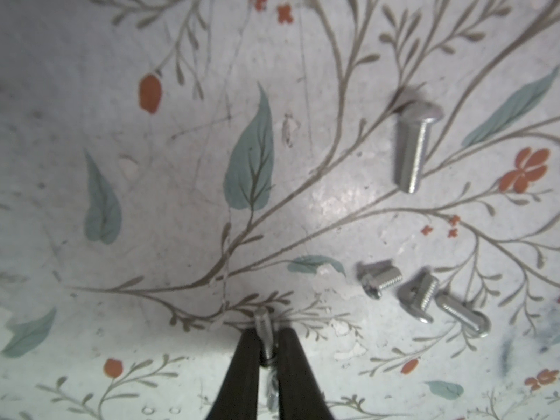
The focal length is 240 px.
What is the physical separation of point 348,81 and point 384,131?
0.018 meters

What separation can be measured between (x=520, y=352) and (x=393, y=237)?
0.346 ft

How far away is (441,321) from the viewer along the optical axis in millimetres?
106

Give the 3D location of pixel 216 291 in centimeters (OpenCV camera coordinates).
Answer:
(-2.3, 2.8, 8.6)

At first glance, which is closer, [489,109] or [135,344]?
[489,109]

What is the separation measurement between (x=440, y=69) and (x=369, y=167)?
0.029 metres

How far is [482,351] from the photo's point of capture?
0.387 feet

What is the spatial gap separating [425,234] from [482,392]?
0.115 m

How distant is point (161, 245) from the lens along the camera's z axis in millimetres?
76

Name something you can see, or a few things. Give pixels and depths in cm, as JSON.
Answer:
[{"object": "small silver screw", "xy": [265, 335], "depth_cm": 9.2}]

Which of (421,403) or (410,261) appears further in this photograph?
(421,403)

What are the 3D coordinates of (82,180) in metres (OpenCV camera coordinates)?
(-0.055, -0.008, 0.064)

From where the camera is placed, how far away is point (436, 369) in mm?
120

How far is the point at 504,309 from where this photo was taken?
10.7 centimetres

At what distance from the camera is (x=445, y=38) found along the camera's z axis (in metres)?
0.062

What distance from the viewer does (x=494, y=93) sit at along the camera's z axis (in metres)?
0.069

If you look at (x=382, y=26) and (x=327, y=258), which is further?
(x=327, y=258)

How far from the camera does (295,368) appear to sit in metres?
0.076
